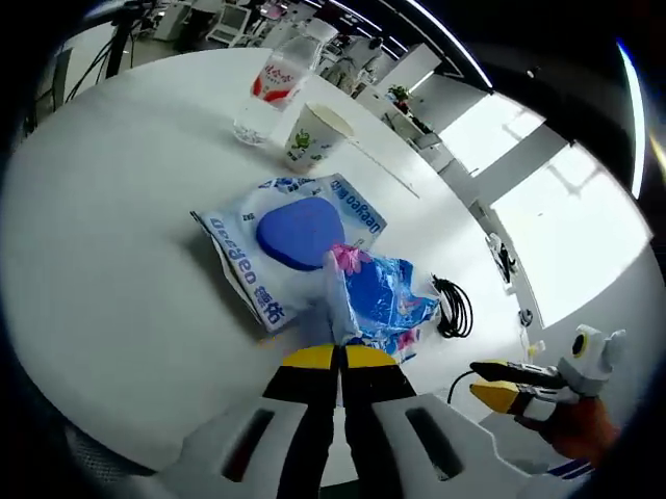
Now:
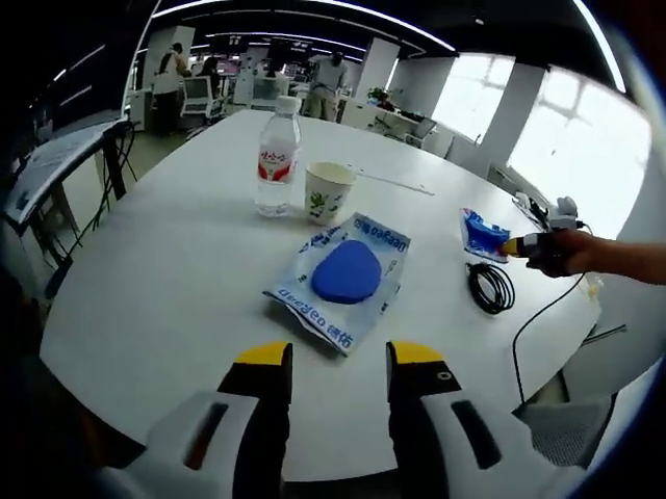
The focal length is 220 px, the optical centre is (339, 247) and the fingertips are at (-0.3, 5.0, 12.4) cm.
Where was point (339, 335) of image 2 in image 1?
[268, 303]
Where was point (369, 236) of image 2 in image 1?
[343, 203]
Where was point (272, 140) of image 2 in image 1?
[284, 56]
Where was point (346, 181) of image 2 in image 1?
[343, 131]
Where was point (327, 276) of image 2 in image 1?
[277, 225]
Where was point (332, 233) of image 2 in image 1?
[303, 183]
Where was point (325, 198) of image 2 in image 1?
[311, 142]
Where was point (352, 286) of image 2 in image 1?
[302, 249]
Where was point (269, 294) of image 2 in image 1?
[197, 218]
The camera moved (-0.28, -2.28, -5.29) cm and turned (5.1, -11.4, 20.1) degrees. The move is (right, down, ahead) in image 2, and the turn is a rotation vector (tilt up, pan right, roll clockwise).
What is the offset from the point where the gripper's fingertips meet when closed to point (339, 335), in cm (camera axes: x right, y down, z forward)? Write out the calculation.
Same point in image 1: (268, 303)
Lens distortion: small
With the camera's turn undone = (268, 303) rotated by (-5.1, 11.4, -20.1) degrees = (338, 335)
Shift in x = 338 - 339 = -1 px, too small to triangulate
Estimated depth ≈ 20.2 cm
Right of the camera ≈ 0.0 cm
Down from the camera ≈ 8.5 cm
Offset = (right, down, depth) - fingertips = (0.0, 8.5, 20.2) - (-0.3, 5.0, 12.4) = (0.3, 3.5, 7.8) cm
Would the fingertips close on that exact spot? no
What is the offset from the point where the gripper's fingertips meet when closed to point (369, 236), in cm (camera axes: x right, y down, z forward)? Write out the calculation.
Same point in image 1: (343, 203)
Lens distortion: small
With the camera's turn undone = (343, 203) rotated by (-5.1, 11.4, -20.1) degrees = (374, 216)
Shift in y = 216 - 236 = -20 px
Pixels from centre = 216 - 247 = -31 px
Depth = (focal length * move down - pixels from centre * move ahead) / shift = (220 * (-2.28) - (-31) * (-5.29)) / (-20) = (-501.6 - 163.99) / (-20) = -665.59 / (-20) = 33.3 cm
Right of the camera = (x - centre x) * depth / focal length = (369 - 339) * 33.3 / 220 = 4.5 cm
Down from the camera = (y - centre y) * depth / focal length = (236 - 247) * 33.3 / 220 = -1.7 cm
Offset = (right, down, depth) - fingertips = (4.5, -1.7, 33.3) - (-0.3, 5.0, 12.4) = (4.8, -6.7, 20.9) cm
Would the fingertips close on that exact spot? no
